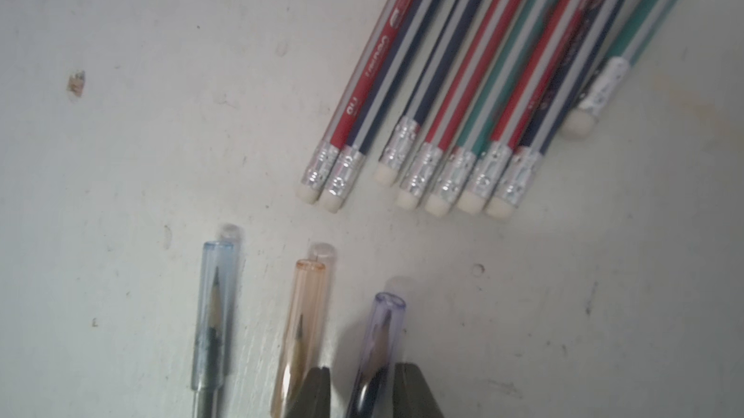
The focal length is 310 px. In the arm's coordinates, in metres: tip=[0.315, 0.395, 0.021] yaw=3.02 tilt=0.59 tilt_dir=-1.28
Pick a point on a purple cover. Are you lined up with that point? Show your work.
Purple cover: at (383, 331)
Where the gripper would land: (353, 377)
Gap right in the image ≈ 0.009 m
Gap up in the image ≈ 0.014 m
Image right, in the arm's axes = (cos(yaw), sin(yaw)) = (cos(3.02), sin(3.02)) = (-0.993, 0.121)
Image up, in the arm's axes = (-sin(yaw), cos(yaw)) = (-0.121, -0.993)
Move = gap right · image right + gap up · image up = 0.009 · (-0.993, 0.121) + 0.014 · (-0.121, -0.993) = (-0.011, -0.013) m
Target = tip + move = (0.315, 0.395) + (-0.011, -0.013) = (0.304, 0.382) m
Length of the move = √((-0.011)² + (-0.013)²) = 0.017 m
Lined up (within 0.02 m)? 0.017 < 0.02, so yes
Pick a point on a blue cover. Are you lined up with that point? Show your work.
Blue cover: at (217, 291)
Where the gripper would land: (353, 377)
Gap right in the image ≈ -0.052 m
Gap up in the image ≈ 0.022 m
Image right, in the arm's axes = (cos(yaw), sin(yaw)) = (cos(3.02), sin(3.02)) = (-0.993, 0.121)
Image up, in the arm's axes = (-sin(yaw), cos(yaw)) = (-0.121, -0.993)
Move = gap right · image right + gap up · image up = -0.052 · (-0.993, 0.121) + 0.022 · (-0.121, -0.993) = (0.049, -0.028) m
Target = tip + move = (0.315, 0.395) + (0.049, -0.028) = (0.364, 0.367) m
Length of the move = √(0.049² + (-0.028)²) = 0.056 m
Lined up (within 0.02 m)? 0.056 ≥ 0.02, so no
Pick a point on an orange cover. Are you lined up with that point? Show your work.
Orange cover: at (307, 300)
Where the gripper would land: (353, 377)
Gap right in the image ≈ -0.016 m
Gap up in the image ≈ 0.021 m
Image right, in the arm's axes = (cos(yaw), sin(yaw)) = (cos(3.02), sin(3.02)) = (-0.993, 0.121)
Image up, in the arm's axes = (-sin(yaw), cos(yaw)) = (-0.121, -0.993)
Move = gap right · image right + gap up · image up = -0.016 · (-0.993, 0.121) + 0.021 · (-0.121, -0.993) = (0.013, -0.023) m
Target = tip + move = (0.315, 0.395) + (0.013, -0.023) = (0.328, 0.372) m
Length of the move = √(0.013² + (-0.023)²) = 0.026 m
Lined up (within 0.02 m)? 0.026 ≥ 0.02, so no
